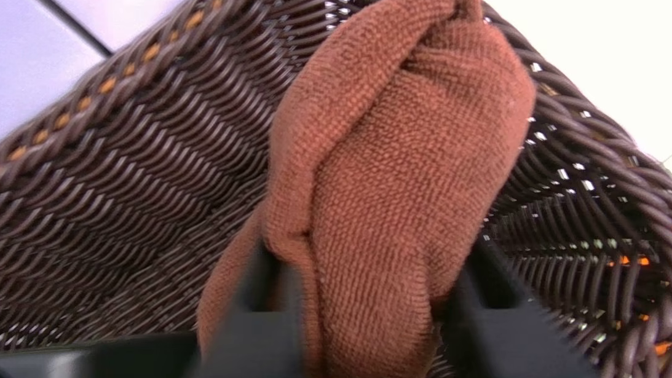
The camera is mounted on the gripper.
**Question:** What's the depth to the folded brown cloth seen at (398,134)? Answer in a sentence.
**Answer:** Its depth is about 5.7 cm.

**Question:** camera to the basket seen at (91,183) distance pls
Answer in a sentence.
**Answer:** It's about 17.0 cm away.

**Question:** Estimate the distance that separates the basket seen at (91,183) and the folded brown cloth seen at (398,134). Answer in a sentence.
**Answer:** It comes to 16.1 cm.

